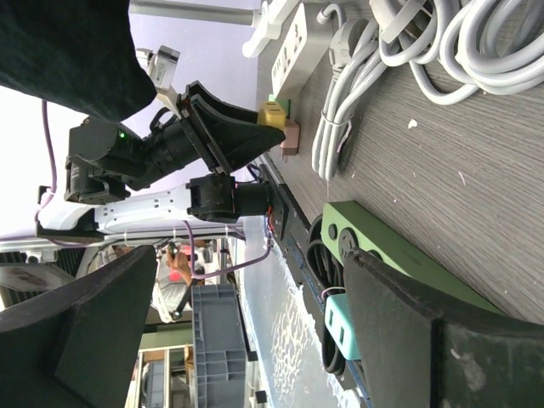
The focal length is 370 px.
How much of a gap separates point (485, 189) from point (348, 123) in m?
0.157

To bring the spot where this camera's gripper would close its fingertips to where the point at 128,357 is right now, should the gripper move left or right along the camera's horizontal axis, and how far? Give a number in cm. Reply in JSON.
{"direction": "left", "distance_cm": 3.6}

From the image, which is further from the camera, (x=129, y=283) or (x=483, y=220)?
(x=483, y=220)

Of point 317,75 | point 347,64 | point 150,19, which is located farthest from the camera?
point 150,19

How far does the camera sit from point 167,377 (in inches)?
178.95

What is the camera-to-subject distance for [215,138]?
1.415ft

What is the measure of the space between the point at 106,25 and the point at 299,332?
48.2 centimetres

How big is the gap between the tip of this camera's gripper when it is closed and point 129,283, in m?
0.049

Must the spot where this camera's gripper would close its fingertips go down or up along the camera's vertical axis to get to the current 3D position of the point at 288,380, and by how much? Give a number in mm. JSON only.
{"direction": "down", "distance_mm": 295}

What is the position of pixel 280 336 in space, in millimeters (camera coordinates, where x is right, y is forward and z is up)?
(15, 696, -251)

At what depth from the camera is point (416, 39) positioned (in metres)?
0.223

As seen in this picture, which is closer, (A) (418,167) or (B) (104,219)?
(A) (418,167)

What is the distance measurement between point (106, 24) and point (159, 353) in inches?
207.04

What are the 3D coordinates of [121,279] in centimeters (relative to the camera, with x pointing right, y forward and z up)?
(-4.6, 10.9, -2.3)

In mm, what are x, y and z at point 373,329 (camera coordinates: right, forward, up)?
(31, 112, -38)

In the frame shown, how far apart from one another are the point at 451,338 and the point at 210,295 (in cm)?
140.5

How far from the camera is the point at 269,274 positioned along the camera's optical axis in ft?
2.545

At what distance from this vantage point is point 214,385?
3.664 ft

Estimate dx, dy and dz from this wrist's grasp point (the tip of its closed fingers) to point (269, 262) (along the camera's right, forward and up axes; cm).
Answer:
(0.5, 60.8, -10.0)

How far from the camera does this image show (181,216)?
25.33 inches

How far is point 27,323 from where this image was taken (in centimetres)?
6.8

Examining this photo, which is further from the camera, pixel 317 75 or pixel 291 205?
pixel 291 205

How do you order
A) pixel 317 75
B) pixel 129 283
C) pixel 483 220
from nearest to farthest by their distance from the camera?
pixel 129 283, pixel 483 220, pixel 317 75

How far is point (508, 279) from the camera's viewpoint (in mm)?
201

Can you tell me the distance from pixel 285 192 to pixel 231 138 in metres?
0.205

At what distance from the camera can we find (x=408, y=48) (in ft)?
0.741

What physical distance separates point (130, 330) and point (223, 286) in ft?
4.523
